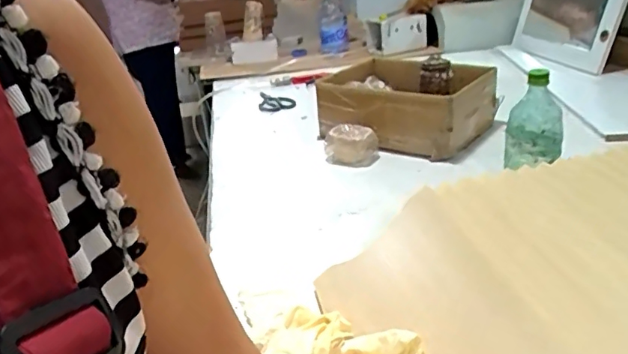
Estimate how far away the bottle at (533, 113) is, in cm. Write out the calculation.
Edges: (534, 68), (534, 166)
True span: about 15.2 cm
Span in pixels = 166 - 68 = 98 px
Focal length: about 520 px
Distance from the camera = focal length * true span / span in pixels = 520 * 15.2 / 98 = 80.7 cm
